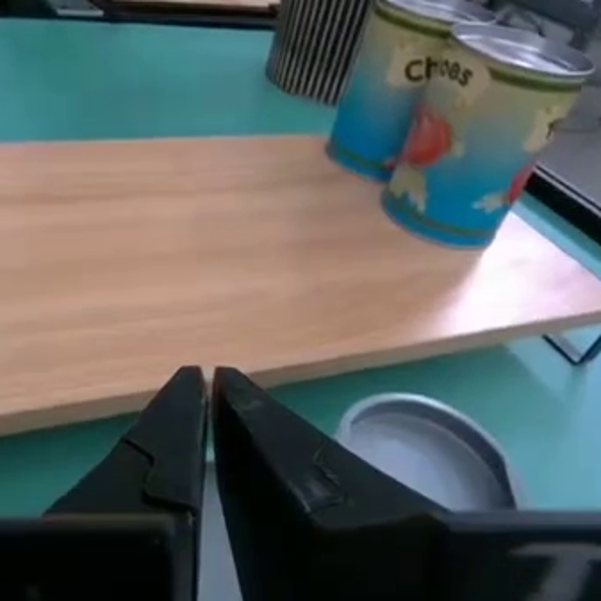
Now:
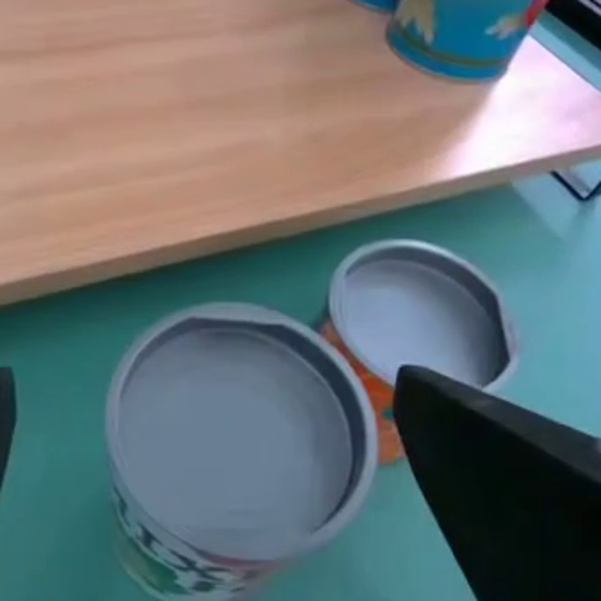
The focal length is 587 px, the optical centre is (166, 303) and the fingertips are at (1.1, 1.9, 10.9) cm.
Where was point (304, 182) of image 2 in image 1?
[303, 333]
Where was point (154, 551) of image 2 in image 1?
out of view
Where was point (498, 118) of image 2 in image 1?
[489, 283]
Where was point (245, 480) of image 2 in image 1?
out of view
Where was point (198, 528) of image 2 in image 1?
out of view
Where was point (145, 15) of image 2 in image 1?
[163, 172]
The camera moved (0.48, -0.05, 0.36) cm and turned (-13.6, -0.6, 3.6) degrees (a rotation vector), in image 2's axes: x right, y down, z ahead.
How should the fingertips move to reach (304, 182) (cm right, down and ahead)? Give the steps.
Match in image 1: (303, 333)
Lens distortion: small
Without the rotation = (303, 333) rotated by (13.6, 0.6, -3.6) degrees = (309, 183)
Shift in x = 309 - 304 = 5 px, too small to triangulate
Depth by eye ≈ 24.5 cm
Right of the camera = (x - centre x) · depth / focal length = (304 - 166) · 24.5 / 587 = 5.8 cm
Down from the camera = (y - centre y) · depth / focal length = (182 - 303) · 24.5 / 587 = -5.1 cm
Offset = (right, down, depth) - fingertips = (5.8, -5.1, 24.5) - (1.1, 1.9, 10.9) = (4.7, -7.0, 13.6) cm
Between the fingers? no
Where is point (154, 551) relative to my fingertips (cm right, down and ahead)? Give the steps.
Match in image 1: out of view, so can't triangulate
Depth by eye ≈ 14.8 cm
Right of the camera = (x - centre x) · depth / focal length = (154 - 166) · 14.8 / 587 = -0.3 cm
Down from the camera = (y - centre y) · depth / focal length = (551 - 303) · 14.8 / 587 = 6.3 cm
Offset = (right, down, depth) - fingertips = (-0.3, 6.3, 14.8) - (1.1, 1.9, 10.9) = (-1.4, 4.4, 3.9) cm
Between the fingers? no
